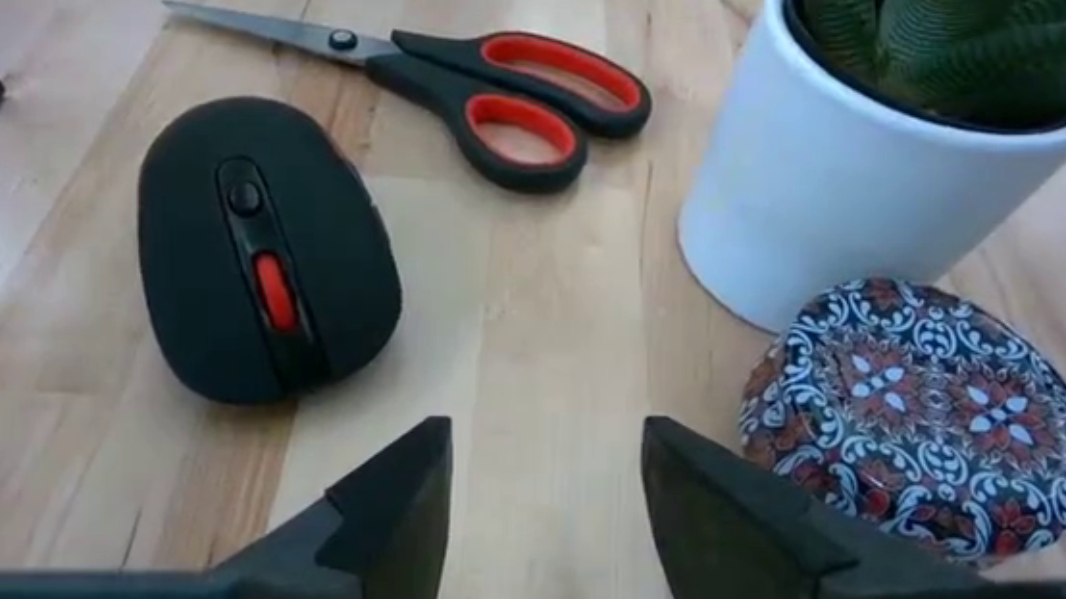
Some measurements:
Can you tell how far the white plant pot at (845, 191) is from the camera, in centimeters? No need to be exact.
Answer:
around 14 cm
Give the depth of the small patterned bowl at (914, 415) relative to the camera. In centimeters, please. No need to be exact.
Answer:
around 12 cm
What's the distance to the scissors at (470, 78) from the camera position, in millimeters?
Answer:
around 227 mm
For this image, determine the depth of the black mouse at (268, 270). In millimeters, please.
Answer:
around 148 mm
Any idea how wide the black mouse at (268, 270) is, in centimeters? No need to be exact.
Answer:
around 6 cm
